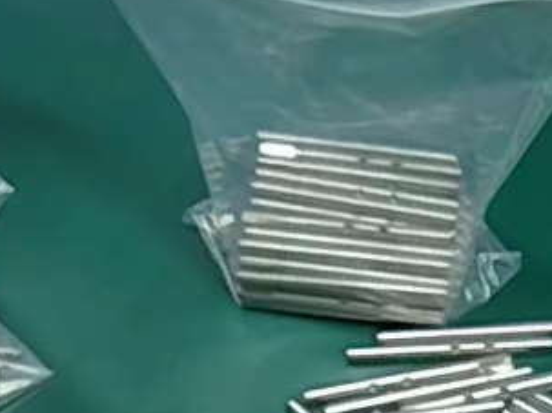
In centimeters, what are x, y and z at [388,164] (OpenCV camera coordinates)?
(4.4, -1.6, 39.5)

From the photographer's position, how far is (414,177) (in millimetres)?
391

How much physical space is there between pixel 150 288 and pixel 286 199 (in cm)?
6.6

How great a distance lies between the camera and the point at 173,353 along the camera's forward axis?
1.272ft

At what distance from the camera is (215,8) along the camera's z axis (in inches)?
12.93

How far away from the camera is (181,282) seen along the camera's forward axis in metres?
0.41

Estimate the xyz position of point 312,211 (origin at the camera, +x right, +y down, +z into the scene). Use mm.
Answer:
(14, 2, 388)

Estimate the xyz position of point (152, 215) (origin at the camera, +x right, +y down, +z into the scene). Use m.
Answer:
(-0.049, 0.004, 0.418)

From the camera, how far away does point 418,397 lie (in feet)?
1.20

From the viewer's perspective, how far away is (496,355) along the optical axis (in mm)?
378

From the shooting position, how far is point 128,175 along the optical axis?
427 mm

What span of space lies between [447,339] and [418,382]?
0.02 m

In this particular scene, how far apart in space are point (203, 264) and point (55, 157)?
0.08m

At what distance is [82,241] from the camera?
1.374ft

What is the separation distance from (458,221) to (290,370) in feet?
0.27

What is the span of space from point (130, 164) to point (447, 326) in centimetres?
14.6

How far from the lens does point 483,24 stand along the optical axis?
0.30 meters

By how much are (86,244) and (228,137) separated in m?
0.07
